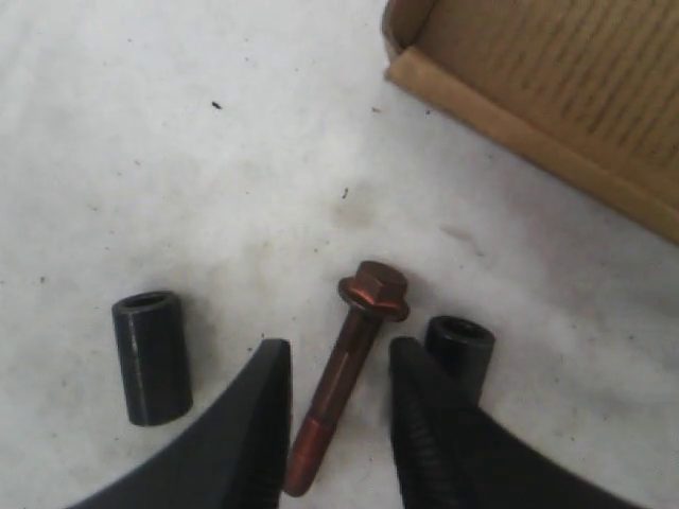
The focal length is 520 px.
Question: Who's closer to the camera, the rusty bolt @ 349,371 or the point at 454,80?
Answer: The point at 454,80

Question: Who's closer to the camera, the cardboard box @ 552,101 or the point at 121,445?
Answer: The cardboard box @ 552,101

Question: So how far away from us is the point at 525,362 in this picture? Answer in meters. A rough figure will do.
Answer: 0.15 meters

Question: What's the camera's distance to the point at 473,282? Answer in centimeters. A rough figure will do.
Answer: 15 centimeters

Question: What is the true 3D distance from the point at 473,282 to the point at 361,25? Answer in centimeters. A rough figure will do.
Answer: 8 centimeters

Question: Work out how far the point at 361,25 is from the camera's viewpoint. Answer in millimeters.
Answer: 136 millimeters

